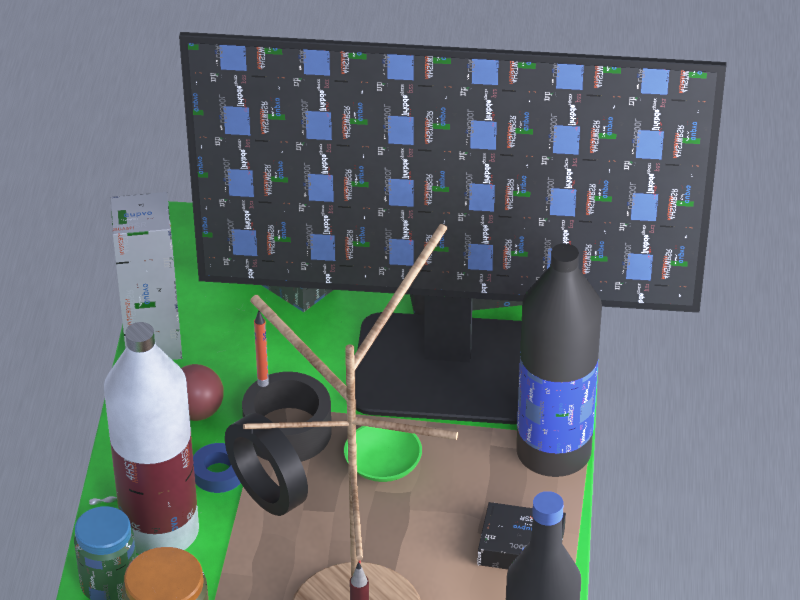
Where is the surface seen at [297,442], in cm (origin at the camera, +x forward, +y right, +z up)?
(290.4, -11.8, -16.4)

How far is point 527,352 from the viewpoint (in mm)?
2800

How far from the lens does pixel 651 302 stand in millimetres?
2924

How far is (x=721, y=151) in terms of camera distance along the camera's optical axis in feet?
14.546

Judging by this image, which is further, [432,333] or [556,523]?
[432,333]

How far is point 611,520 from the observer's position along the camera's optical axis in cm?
381.1

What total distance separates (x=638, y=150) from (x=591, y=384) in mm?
271

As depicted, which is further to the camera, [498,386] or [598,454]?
[598,454]

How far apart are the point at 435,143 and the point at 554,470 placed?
16.16 inches

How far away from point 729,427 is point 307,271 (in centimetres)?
120.8

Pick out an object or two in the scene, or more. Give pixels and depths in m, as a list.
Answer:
- monitor (463, 157): 2.800 m
- bottle (558, 368): 2.788 m

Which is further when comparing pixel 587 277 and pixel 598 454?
pixel 598 454

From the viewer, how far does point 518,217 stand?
285.3 centimetres

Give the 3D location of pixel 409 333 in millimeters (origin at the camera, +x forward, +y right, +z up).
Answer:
(3071, 12, -41)

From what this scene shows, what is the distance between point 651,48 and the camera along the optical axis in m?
4.647

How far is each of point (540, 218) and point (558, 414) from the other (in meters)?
0.222

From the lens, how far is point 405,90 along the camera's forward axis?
274.2 cm

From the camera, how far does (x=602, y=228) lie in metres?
2.853
